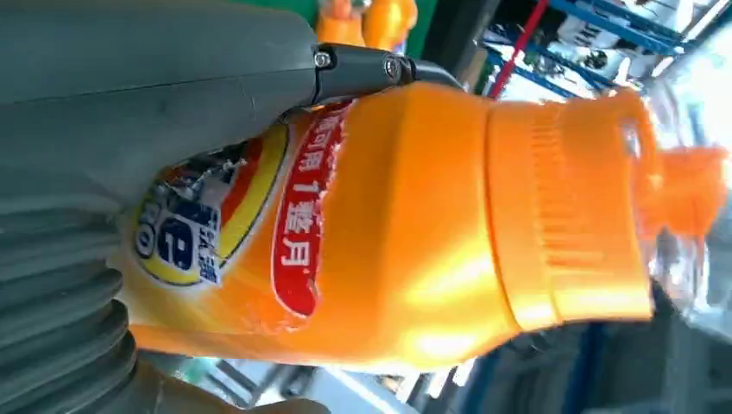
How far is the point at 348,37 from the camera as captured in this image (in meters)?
0.43

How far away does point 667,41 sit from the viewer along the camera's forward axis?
2.17 meters

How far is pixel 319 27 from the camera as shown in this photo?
0.43m
